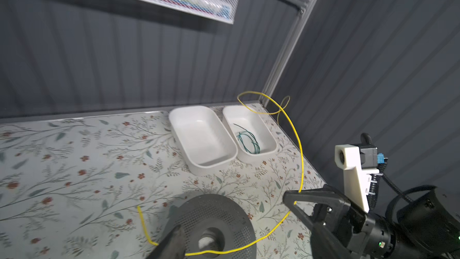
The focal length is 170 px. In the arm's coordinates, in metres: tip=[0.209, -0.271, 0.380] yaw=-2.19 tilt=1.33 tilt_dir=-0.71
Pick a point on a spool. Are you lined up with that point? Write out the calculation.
Spool: at (227, 221)
Spot straight below the gripper: below the image
Gap right in the image ≈ 0.062 m
Gap up in the image ≈ 0.142 m
Image right, in the arm's axes = (cos(yaw), sin(yaw)) = (cos(-2.19), sin(-2.19)) = (-0.580, -0.814)
Image up, in the arm's axes = (-sin(yaw), cos(yaw)) = (0.814, -0.580)
Move = gap right × image right + gap up × image up = 0.062 × (-0.580, -0.814) + 0.142 × (0.814, -0.580) = (0.080, -0.133) m
Target = tip + move = (0.209, -0.271) + (0.080, -0.133) = (0.289, -0.404) m
Distance to move = √(0.080² + (-0.133)²) = 0.155 m
Lined up (within 0.02 m)? 0.155 ≥ 0.02, so no
